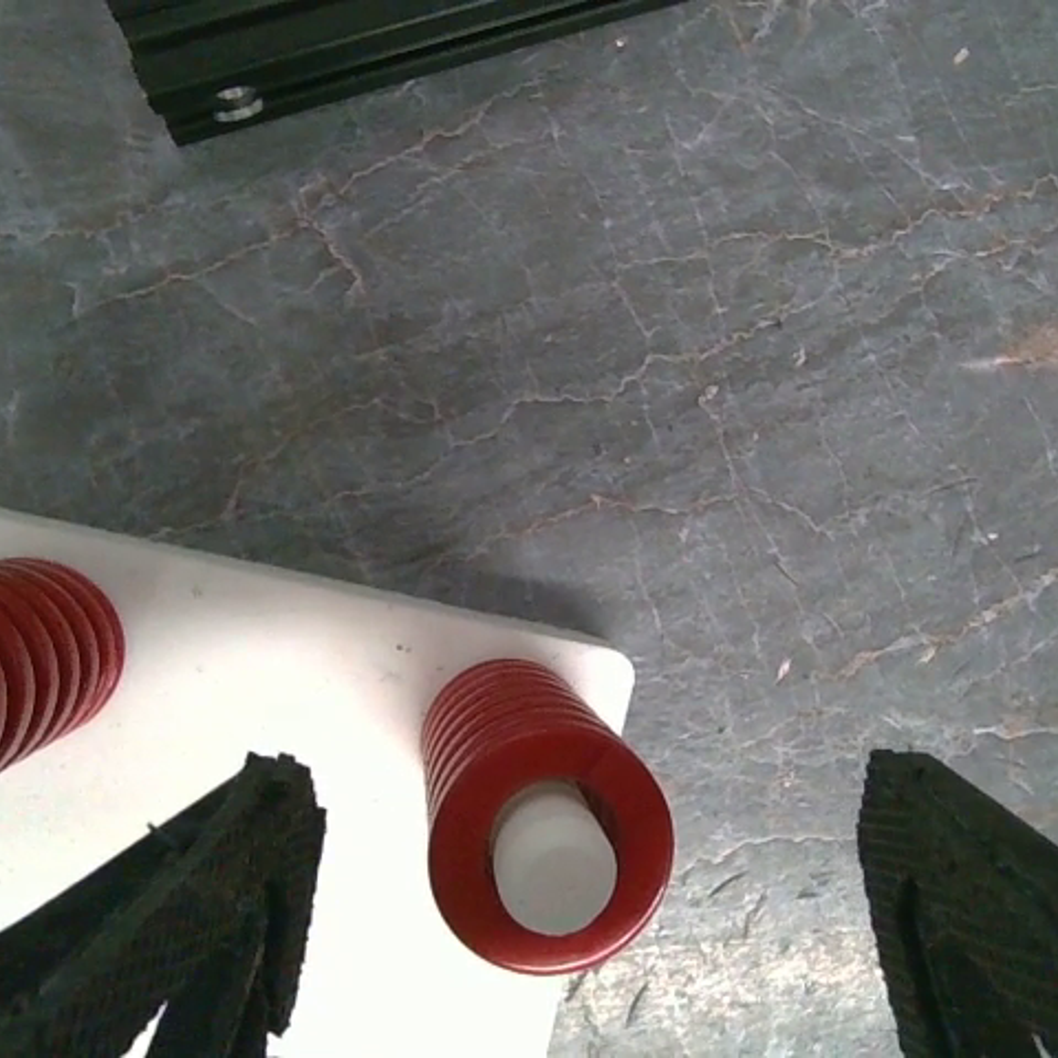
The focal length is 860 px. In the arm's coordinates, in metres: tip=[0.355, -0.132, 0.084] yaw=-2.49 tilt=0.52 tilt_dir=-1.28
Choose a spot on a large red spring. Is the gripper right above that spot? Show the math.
Large red spring: at (549, 816)
Going straight down, the gripper lands at: (602, 840)
Gap right in the picture ~ -0.006 m
Gap up in the picture ~ 0.002 m
Picture right, in the arm's axes = (cos(yaw), sin(yaw)) = (cos(-2.49), sin(-2.49)) = (-0.795, -0.606)
Picture up, in the arm's axes = (-sin(yaw), cos(yaw)) = (0.606, -0.795)
Move = gap right * picture right + gap up * picture up = -0.006 * (-0.795, -0.606) + 0.002 * (0.606, -0.795) = (0.006, 0.002) m
Goal = tip + move = (0.355, -0.132) + (0.006, 0.002) = (0.361, -0.130) m
Length of the move = sqrt(0.006**2 + 0.002**2) = 0.006 m
Lined up (within 0.02 m)? 0.006 < 0.02, so yes
